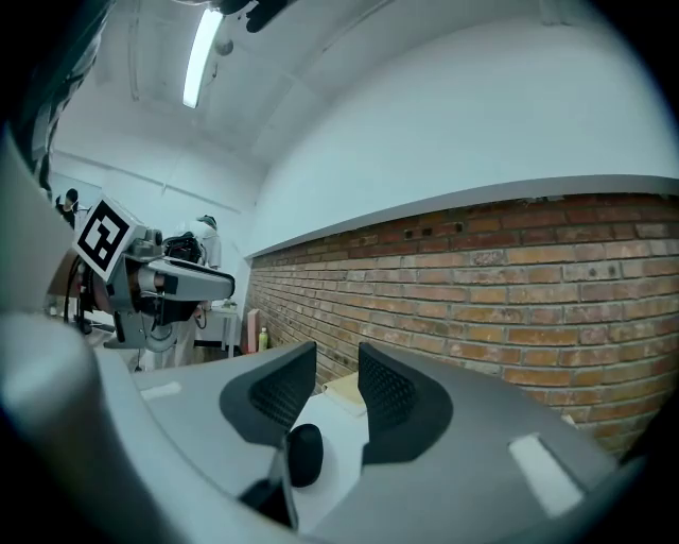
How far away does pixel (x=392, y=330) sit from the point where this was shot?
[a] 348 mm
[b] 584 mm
b
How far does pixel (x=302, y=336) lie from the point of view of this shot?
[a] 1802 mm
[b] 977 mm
b
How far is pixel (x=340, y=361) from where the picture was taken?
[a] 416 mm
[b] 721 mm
b
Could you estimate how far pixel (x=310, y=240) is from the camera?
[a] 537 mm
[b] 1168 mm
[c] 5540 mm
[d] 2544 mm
b
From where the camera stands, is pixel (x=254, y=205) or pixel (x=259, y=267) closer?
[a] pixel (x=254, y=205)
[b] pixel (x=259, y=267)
b
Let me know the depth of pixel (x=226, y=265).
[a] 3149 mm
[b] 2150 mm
b
